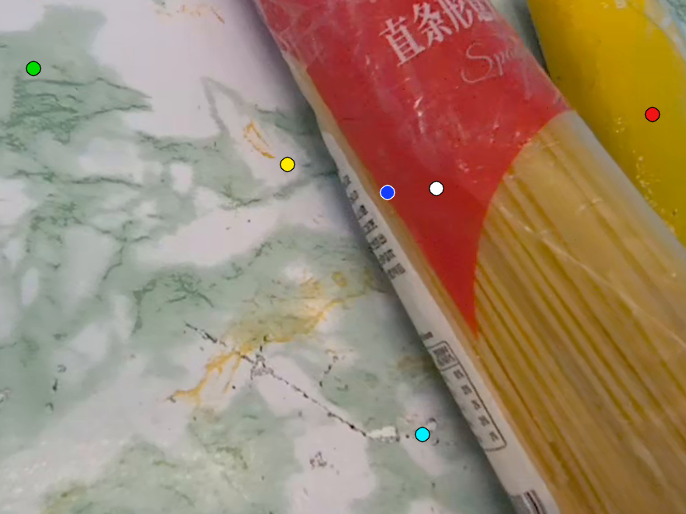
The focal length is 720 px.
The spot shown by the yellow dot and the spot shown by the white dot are 1.8 in apart.
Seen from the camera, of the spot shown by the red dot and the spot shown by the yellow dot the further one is the spot shown by the red dot.
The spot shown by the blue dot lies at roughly 7.9 in from the camera.
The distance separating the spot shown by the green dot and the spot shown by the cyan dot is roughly 5.7 in.
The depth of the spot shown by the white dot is 7.7 in.
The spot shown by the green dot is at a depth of 6.8 in.
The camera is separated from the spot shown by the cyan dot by 8.6 in.
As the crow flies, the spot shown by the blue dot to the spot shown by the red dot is 5.1 in.
